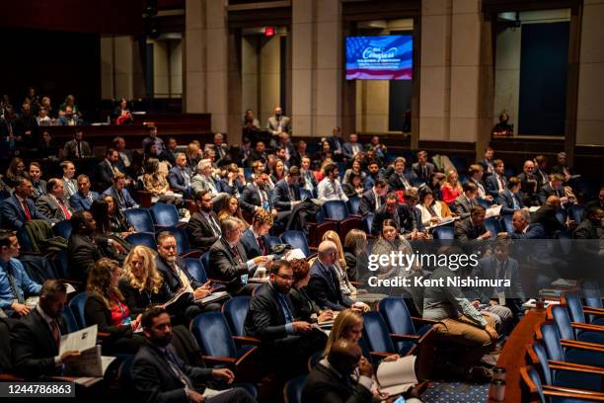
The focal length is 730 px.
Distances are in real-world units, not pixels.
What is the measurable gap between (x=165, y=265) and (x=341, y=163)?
878cm

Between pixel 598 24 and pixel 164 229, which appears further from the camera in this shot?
pixel 598 24

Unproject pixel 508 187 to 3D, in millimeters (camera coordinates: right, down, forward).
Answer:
(3459, -239, 12180)

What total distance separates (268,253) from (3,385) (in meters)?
3.63

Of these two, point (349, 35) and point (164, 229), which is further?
point (349, 35)

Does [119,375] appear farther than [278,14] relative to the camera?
No

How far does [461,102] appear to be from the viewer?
14.6 m

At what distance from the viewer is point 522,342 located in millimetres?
5754

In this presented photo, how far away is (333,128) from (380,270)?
29.5 ft

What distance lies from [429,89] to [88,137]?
6.96 meters

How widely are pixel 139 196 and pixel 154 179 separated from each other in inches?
13.5

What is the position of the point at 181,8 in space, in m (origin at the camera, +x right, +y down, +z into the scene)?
(-3.08, -4.92, 18.56)

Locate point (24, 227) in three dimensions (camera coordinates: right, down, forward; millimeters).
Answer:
(-2799, 264, 7336)

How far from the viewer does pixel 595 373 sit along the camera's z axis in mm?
4887

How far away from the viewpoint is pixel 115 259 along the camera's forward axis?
687cm

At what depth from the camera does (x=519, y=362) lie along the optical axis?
17.0ft

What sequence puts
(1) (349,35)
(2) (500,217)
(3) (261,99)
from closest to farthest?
(2) (500,217) → (1) (349,35) → (3) (261,99)

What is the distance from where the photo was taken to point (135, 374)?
4.04m

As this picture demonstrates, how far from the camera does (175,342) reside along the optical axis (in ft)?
15.4

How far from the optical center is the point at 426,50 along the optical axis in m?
14.9

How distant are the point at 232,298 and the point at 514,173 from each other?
976cm

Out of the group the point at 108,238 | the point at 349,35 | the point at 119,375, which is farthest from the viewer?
the point at 349,35

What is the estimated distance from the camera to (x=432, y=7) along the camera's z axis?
14.7 metres
